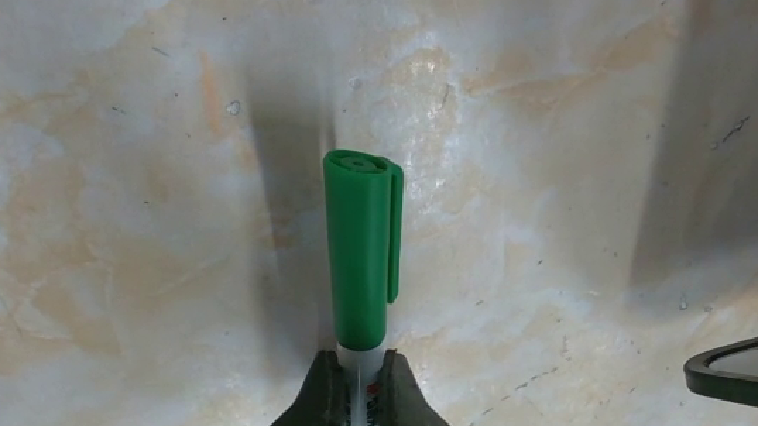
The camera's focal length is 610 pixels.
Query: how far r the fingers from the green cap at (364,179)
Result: 6.0 cm.
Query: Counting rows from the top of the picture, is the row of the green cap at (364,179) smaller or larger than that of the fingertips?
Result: Smaller.
